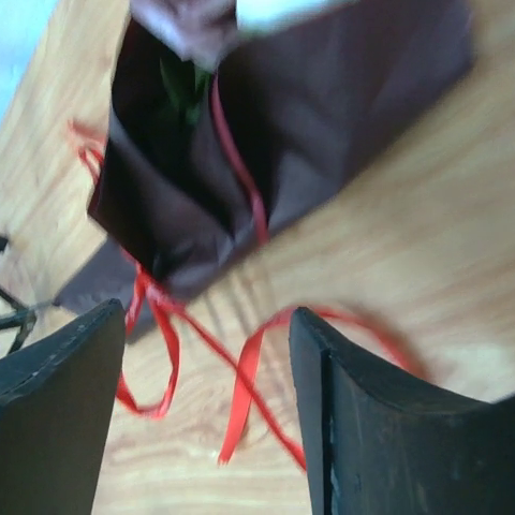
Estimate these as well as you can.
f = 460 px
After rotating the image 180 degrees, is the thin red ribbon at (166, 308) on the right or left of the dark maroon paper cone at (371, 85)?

Right.

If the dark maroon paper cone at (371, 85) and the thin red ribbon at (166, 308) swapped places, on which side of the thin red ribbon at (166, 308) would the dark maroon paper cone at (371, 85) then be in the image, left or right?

Left.

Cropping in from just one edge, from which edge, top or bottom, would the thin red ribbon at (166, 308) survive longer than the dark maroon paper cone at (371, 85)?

Top.

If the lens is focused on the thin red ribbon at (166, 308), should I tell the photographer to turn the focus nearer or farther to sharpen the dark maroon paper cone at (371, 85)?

Nearer.

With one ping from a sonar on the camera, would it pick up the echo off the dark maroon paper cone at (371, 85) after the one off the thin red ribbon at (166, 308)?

No.

